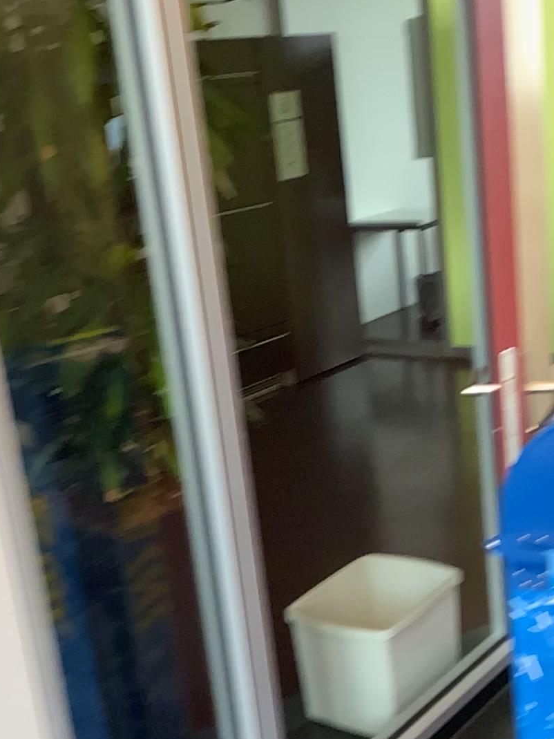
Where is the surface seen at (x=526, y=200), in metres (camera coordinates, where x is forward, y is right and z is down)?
(1.82, 0.41, -0.28)

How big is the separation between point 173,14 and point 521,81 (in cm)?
65

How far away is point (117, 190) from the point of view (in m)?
2.45

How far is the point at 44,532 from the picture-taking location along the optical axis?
2.27 m

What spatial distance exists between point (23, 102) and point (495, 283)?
110cm

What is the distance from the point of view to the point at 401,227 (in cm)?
274

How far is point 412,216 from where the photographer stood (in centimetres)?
275

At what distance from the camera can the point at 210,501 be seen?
196 centimetres

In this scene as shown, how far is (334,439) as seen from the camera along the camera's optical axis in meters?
2.74

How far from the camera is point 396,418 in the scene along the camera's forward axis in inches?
111

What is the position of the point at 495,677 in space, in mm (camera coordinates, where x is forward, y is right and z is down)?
(2842, 574, 810)

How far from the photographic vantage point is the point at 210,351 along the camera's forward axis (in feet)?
6.42

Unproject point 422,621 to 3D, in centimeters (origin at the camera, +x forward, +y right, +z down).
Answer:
(280, 38, 65)

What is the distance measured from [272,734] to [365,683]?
0.64 meters

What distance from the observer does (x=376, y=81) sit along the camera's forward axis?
8.57 ft

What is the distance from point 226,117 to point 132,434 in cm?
74
